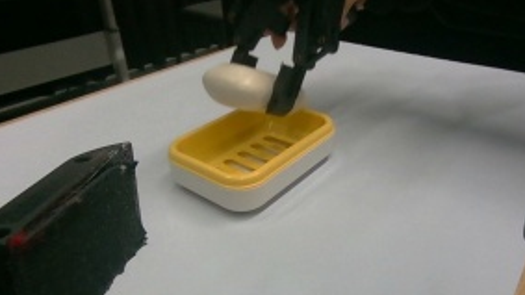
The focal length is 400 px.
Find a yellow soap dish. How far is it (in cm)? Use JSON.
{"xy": [242, 158], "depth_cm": 35.2}
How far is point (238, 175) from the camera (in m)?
0.286
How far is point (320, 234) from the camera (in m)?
0.284
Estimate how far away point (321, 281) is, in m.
0.248
